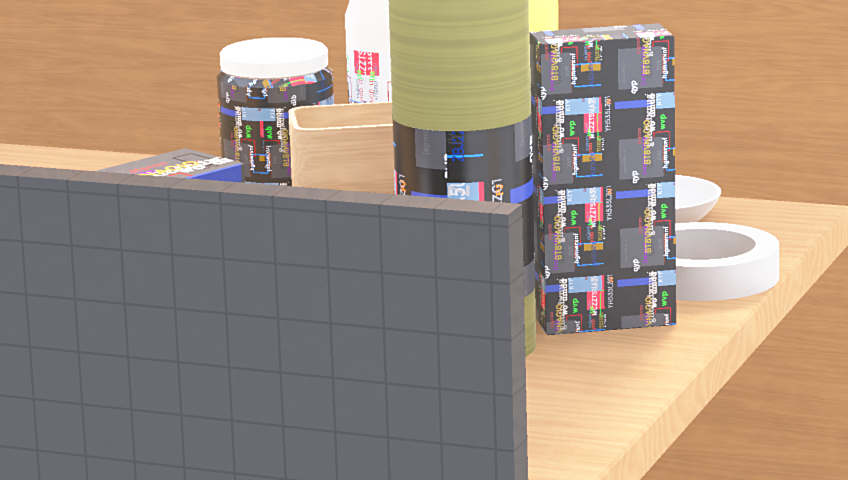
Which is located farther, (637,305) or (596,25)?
(596,25)

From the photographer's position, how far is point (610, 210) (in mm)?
1915

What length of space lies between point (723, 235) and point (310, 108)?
1.078 feet

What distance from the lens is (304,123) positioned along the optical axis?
218.7 cm

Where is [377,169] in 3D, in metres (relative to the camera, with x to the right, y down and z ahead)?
(-0.033, -0.051, 2.132)

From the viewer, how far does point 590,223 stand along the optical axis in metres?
1.916

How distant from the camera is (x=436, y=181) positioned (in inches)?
72.54

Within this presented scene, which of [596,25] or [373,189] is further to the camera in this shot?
[596,25]

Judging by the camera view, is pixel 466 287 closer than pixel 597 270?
Yes

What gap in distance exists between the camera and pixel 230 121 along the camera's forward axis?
2264 millimetres

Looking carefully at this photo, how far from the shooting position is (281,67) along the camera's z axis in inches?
88.22

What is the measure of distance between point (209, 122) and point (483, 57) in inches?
36.51

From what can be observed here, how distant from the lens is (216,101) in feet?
8.885

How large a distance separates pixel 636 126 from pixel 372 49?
1.244 feet

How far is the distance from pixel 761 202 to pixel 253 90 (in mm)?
392

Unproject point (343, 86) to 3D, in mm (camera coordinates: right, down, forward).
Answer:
(-72, -138, 2656)

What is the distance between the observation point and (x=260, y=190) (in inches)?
60.38
